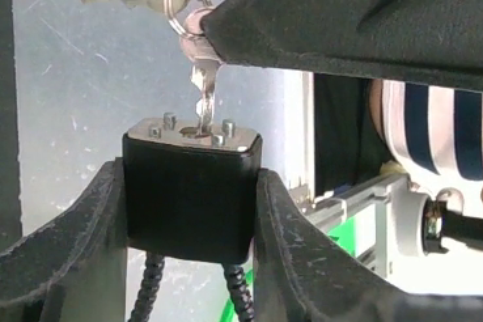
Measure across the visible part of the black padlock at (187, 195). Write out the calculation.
Real span: about 3.3 cm
Opposite edges: (181, 258), (194, 125)
Span in pixels = sqrt((194 - 181)^2 + (258 - 125)^2) = 134 px
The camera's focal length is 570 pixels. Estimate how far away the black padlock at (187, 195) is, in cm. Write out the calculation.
Depth = focal length * real span / span in pixels = 570 * 3.3 / 134 = 14.0 cm
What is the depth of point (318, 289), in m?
0.07
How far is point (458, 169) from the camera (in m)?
0.95
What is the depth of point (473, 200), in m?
0.95
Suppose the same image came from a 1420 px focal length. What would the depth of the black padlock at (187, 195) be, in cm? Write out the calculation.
Depth = focal length * real span / span in pixels = 1420 * 3.3 / 134 = 35.0 cm
